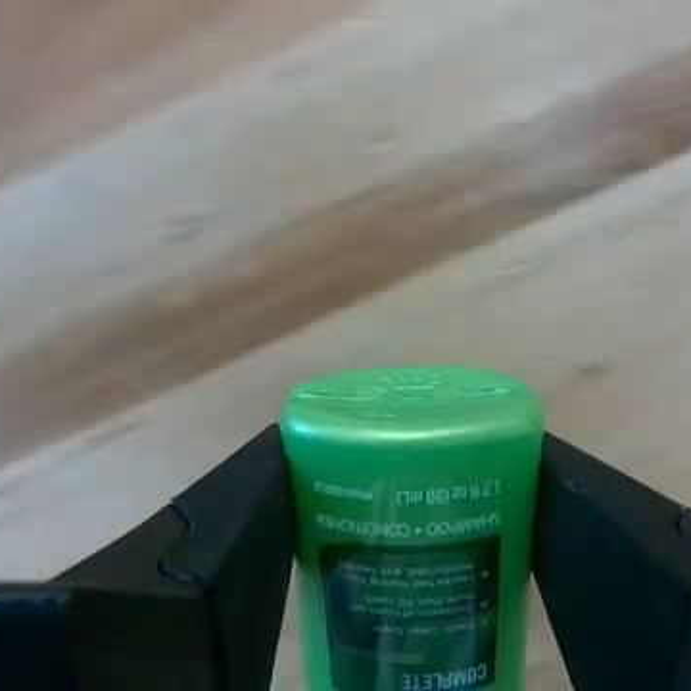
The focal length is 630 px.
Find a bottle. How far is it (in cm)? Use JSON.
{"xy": [411, 442], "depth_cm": 8.1}
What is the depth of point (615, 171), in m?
0.114
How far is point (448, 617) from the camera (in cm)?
8.5
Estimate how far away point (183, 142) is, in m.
0.107
